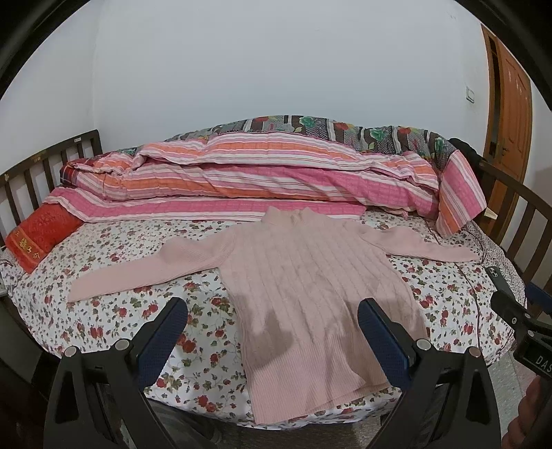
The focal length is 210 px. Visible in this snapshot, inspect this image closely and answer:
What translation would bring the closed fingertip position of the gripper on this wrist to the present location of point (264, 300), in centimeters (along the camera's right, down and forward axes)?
(-1.5, 6.8, 22.3)

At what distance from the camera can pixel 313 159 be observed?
606 mm

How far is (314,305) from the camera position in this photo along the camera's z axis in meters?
0.337

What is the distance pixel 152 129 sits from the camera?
0.836 meters

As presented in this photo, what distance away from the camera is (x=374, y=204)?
25.34 inches

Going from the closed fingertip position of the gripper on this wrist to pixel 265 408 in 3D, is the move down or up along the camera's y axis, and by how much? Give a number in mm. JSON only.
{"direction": "down", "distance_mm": 198}

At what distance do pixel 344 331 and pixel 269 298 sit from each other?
0.140m

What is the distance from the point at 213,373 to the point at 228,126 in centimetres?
76.2

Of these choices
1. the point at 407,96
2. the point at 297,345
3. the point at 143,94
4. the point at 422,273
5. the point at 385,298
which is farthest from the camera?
the point at 143,94

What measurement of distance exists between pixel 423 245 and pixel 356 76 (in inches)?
27.35

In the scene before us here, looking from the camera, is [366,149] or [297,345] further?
[366,149]

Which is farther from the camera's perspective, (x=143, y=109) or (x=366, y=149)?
(x=143, y=109)

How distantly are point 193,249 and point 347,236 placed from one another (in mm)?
389

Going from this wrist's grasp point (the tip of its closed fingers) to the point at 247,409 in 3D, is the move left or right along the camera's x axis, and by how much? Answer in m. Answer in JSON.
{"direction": "left", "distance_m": 0.036}

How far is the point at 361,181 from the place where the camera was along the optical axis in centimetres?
61.4

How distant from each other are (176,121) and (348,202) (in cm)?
83.6

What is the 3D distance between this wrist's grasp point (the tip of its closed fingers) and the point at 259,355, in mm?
203

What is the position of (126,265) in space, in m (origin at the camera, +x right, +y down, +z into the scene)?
(-0.337, 0.059, 0.401)

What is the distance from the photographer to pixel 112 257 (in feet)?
1.404

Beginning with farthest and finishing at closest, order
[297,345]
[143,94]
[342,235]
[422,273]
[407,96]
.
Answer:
[143,94] > [407,96] > [342,235] > [422,273] > [297,345]

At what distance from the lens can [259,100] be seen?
719 mm

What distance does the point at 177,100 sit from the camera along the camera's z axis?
0.750 m

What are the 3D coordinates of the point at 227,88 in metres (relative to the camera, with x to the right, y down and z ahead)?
(-0.186, -0.631, 0.703)

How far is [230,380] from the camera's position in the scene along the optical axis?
25.6 centimetres

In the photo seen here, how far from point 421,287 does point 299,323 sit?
0.282 meters

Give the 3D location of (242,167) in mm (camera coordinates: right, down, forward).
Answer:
(-93, -223, 619)

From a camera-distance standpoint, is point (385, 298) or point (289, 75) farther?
point (289, 75)
